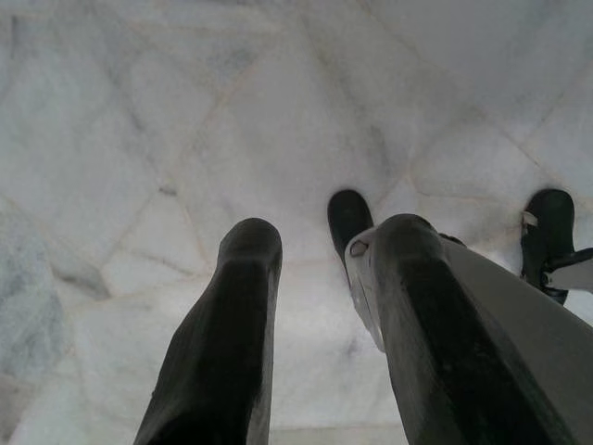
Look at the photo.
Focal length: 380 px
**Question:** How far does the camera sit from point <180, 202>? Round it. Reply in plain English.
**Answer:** About 61 cm from the camera.

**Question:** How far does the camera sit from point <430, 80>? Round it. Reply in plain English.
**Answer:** About 55 cm from the camera.

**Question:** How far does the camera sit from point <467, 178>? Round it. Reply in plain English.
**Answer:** About 57 cm from the camera.

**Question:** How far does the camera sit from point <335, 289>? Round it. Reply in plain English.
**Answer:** About 61 cm from the camera.

